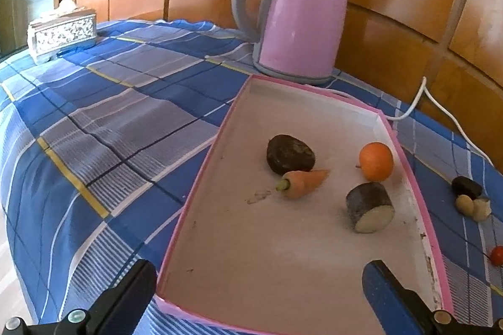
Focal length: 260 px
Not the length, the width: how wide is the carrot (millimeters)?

20

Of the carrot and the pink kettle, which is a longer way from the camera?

pink kettle

